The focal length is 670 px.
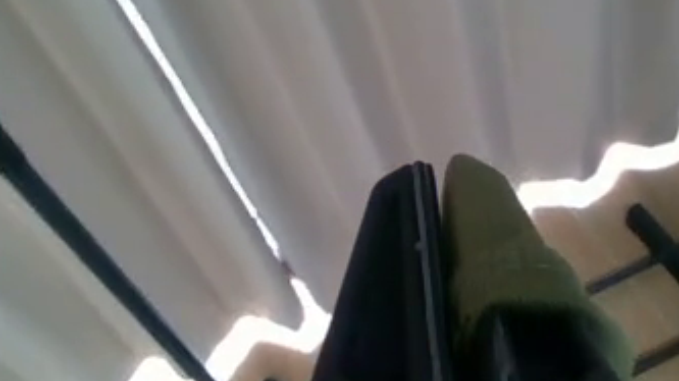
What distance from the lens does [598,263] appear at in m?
1.222

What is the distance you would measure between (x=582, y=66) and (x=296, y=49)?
1.631ft

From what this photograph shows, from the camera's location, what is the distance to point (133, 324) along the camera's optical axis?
117.7cm

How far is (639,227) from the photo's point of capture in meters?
1.240

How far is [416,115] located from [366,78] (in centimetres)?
12.3

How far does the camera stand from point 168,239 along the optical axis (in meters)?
1.061

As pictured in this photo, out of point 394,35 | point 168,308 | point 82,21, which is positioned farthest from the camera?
point 168,308

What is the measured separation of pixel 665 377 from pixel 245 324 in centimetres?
74.6

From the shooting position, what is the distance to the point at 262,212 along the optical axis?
1.074 m

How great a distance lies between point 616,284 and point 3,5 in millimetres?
1042

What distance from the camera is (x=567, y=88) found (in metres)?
1.112

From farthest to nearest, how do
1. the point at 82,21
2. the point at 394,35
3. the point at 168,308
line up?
the point at 168,308
the point at 394,35
the point at 82,21

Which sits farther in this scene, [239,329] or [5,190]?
[239,329]

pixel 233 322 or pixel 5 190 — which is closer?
pixel 5 190

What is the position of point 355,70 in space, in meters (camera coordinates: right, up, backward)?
(0.025, 0.171, -0.956)

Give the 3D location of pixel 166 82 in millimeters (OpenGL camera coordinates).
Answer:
(-220, 137, -873)

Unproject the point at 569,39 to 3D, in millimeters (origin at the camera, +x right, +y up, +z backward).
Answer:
(369, 241, -1045)

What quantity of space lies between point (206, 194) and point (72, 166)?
19.7cm

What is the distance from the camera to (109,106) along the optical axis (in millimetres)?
878

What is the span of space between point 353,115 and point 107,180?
362mm

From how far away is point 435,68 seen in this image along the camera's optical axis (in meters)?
1.001

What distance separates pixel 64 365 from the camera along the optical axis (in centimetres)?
120.3
